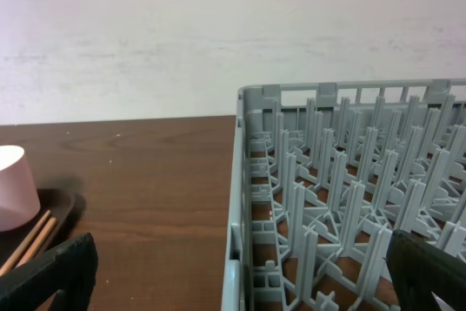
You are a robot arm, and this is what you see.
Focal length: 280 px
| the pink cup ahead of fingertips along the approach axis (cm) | 19 |
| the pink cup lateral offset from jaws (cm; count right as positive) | -27 |
